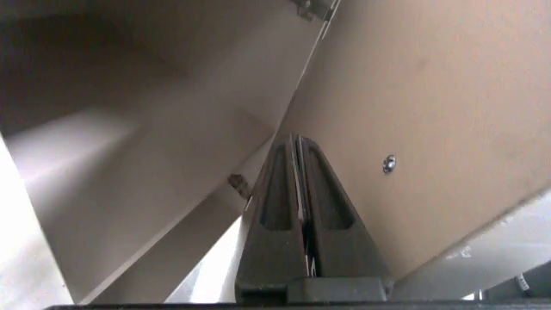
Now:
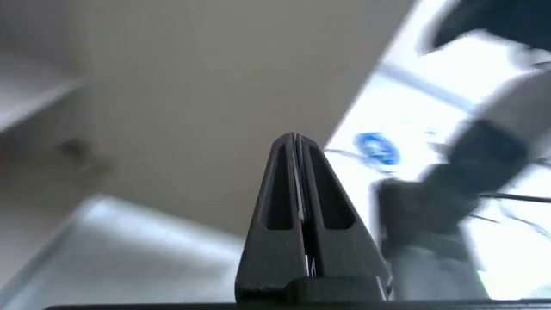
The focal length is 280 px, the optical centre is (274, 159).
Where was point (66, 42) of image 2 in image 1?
[268, 99]
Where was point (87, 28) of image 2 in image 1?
[290, 93]
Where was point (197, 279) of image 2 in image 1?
out of view
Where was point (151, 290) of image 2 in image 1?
out of view
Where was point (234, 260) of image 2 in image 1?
hidden
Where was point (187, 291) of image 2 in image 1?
out of view
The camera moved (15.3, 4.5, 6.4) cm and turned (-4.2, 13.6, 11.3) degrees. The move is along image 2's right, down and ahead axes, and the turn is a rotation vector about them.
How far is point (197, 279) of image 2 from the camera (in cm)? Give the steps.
In image 1: out of view, so can't triangulate
Depth by eye ≈ 69.2 cm
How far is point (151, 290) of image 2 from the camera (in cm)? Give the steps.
In image 1: out of view, so can't triangulate
Depth by eye ≈ 63.3 cm
